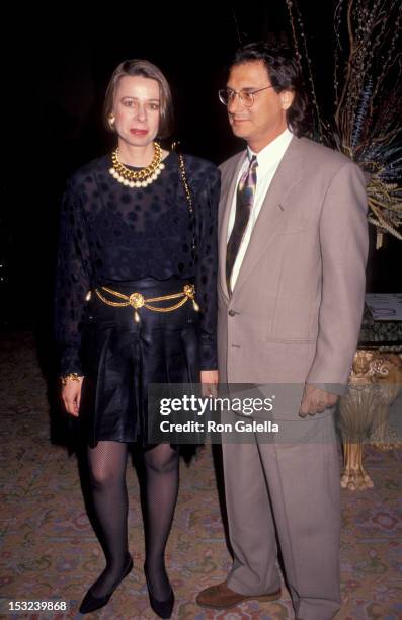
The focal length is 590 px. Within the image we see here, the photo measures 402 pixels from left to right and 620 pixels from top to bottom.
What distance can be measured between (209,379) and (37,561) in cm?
131

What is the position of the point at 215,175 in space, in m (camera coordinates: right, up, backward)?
(0.05, 0.50, -2.22)

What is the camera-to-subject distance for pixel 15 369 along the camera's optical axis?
5.62 metres

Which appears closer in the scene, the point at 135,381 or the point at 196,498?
the point at 135,381

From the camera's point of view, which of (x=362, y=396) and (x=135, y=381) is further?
(x=362, y=396)

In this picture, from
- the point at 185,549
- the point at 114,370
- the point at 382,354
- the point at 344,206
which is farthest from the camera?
the point at 382,354

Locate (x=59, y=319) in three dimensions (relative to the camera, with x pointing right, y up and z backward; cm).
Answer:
(-55, -4, -229)

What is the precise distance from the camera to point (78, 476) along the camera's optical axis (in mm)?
3637

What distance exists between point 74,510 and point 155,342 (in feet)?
5.05

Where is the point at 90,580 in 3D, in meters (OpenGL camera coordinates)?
(-0.50, -1.22, -2.66)

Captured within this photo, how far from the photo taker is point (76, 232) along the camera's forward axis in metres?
2.21

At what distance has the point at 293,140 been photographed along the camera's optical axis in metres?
2.05

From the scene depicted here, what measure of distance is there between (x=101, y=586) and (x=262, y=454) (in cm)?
96

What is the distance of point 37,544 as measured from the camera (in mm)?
2934

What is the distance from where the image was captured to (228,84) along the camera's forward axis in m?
2.08

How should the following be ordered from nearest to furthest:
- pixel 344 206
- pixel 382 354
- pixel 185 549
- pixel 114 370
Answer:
1. pixel 344 206
2. pixel 114 370
3. pixel 185 549
4. pixel 382 354

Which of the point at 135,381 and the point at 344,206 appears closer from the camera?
the point at 344,206

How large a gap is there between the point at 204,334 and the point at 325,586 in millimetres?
1042

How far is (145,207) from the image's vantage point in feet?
7.08

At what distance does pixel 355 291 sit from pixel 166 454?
1.00 m

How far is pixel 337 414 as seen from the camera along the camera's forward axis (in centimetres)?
349

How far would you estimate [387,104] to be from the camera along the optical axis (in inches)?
128

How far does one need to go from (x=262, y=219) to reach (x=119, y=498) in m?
1.25
